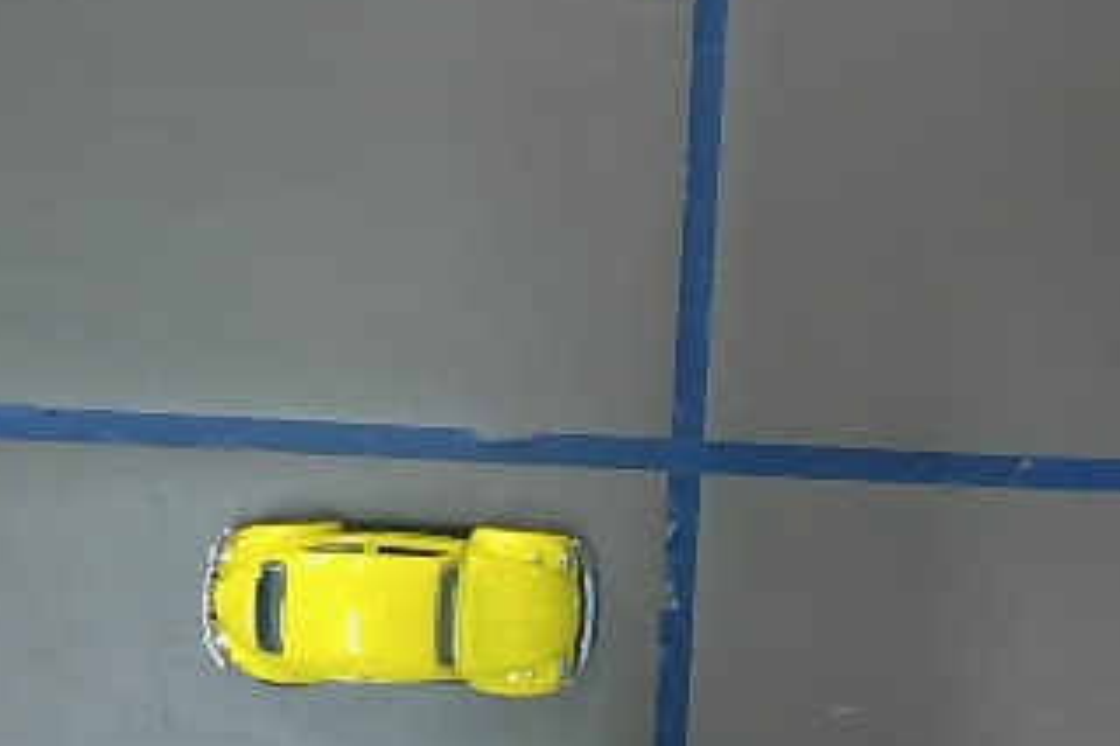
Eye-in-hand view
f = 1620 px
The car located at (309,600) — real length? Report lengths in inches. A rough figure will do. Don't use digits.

five inches

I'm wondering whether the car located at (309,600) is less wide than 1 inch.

no

